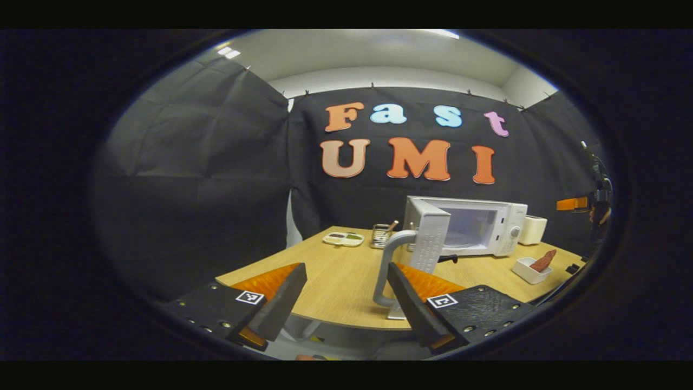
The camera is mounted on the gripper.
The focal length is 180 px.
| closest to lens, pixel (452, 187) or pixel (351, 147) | pixel (452, 187) |
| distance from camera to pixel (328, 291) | 33.2 cm |
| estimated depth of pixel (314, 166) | 117.0 cm |
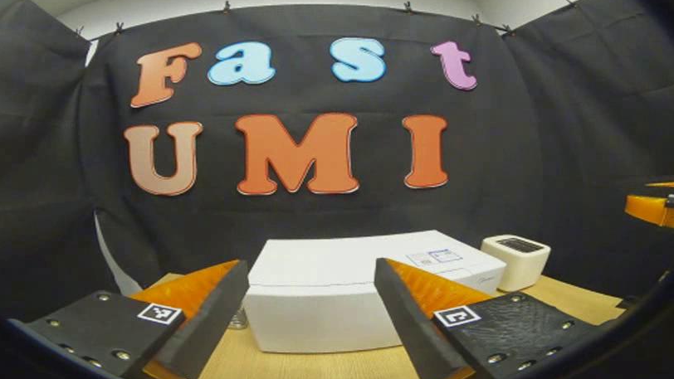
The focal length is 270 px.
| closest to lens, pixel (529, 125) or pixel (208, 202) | pixel (208, 202) |
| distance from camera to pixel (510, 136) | 94.0 cm |
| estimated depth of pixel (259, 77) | 81.0 cm |
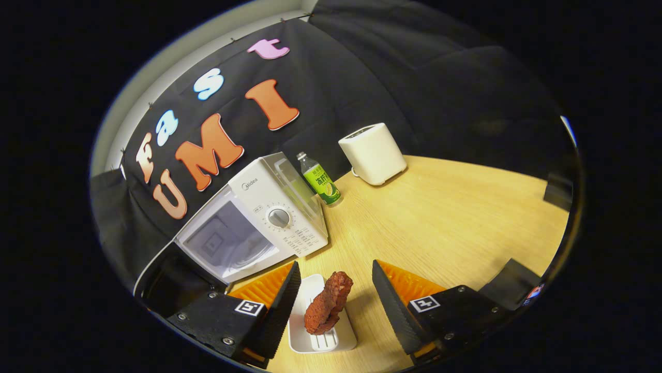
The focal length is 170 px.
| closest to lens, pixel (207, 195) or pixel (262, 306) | pixel (262, 306) |
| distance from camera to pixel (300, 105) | 65.4 cm |
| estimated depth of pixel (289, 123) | 67.4 cm |
